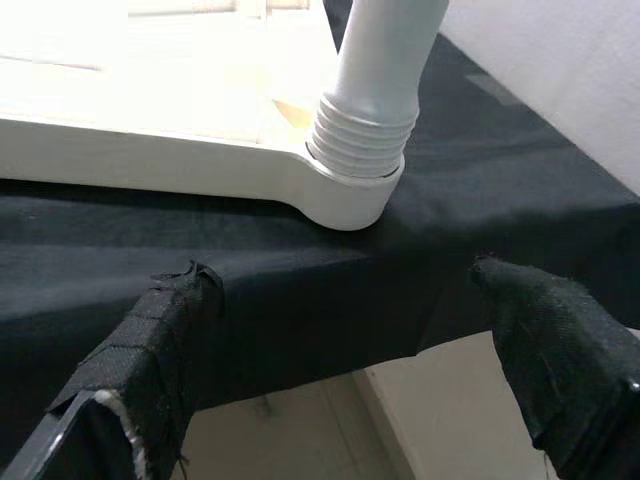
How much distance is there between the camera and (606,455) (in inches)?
2.46

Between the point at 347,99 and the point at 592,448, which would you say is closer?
the point at 592,448

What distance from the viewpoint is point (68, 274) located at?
7.02 inches

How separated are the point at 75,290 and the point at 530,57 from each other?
441 millimetres

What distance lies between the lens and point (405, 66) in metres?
0.164

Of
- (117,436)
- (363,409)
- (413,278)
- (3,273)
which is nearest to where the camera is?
(117,436)

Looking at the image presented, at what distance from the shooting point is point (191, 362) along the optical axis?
82 mm

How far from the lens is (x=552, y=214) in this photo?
280mm

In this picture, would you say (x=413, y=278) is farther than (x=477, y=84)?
No

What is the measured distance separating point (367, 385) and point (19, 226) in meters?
0.765

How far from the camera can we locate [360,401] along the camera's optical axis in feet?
2.738

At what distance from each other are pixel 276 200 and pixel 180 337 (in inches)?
6.15

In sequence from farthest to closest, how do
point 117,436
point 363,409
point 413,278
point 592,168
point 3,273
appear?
1. point 363,409
2. point 592,168
3. point 413,278
4. point 3,273
5. point 117,436

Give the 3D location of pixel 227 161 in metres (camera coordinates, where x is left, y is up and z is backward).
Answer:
(0.047, 0.038, -0.200)

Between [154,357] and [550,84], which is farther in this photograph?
[550,84]

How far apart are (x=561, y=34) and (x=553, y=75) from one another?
3.6cm

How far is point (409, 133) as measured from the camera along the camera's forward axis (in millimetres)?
191

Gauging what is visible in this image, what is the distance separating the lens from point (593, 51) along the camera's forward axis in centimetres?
35.0

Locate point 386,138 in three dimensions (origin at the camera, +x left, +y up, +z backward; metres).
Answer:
(-0.029, 0.045, -0.181)

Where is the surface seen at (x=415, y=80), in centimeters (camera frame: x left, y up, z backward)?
(-4.0, 6.8, -17.3)

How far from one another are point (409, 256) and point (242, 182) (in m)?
0.101

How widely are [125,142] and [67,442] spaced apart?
161 mm

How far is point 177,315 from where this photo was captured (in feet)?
0.250
